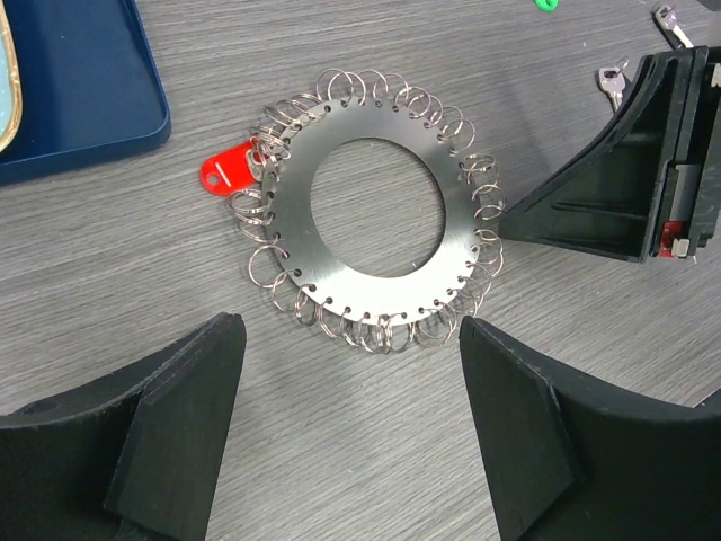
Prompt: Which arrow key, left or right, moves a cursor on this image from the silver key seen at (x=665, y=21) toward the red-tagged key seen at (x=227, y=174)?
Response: left

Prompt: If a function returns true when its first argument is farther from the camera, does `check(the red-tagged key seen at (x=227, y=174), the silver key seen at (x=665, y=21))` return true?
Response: no

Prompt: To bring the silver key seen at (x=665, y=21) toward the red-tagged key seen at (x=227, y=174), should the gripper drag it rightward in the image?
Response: no

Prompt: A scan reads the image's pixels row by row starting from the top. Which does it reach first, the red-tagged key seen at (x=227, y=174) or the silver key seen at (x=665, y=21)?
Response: the silver key

